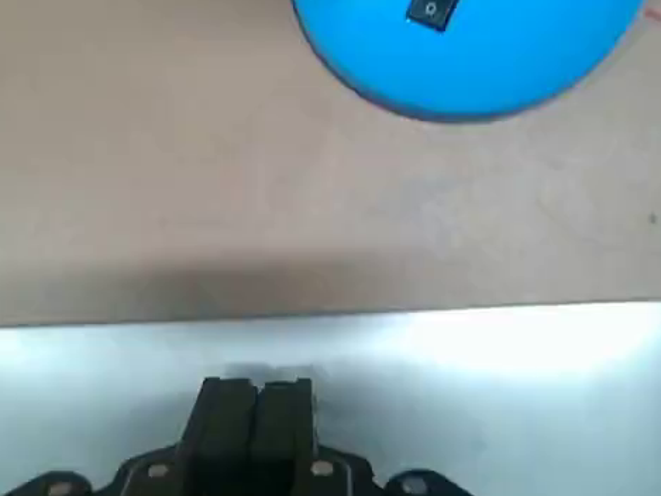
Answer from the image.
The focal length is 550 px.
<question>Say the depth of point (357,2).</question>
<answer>approx. 21.3cm</answer>
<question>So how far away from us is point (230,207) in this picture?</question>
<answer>approx. 22.2cm</answer>
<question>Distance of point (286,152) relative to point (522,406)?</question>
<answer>approx. 13.3cm</answer>
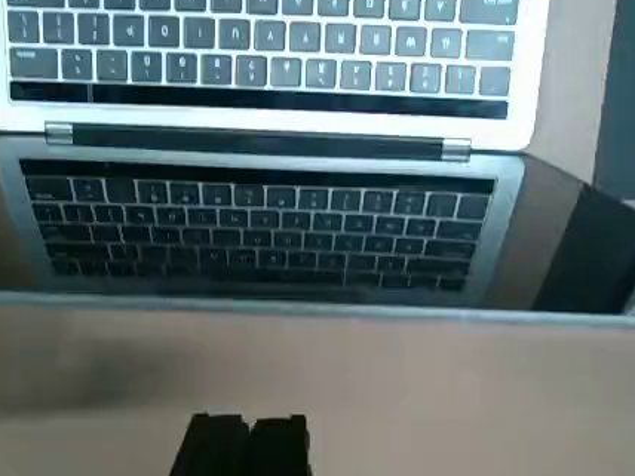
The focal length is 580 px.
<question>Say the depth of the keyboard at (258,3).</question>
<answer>approx. 31.0cm</answer>
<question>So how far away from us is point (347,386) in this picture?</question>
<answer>approx. 35.5cm</answer>
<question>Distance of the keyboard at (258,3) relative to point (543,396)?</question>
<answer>approx. 28.8cm</answer>
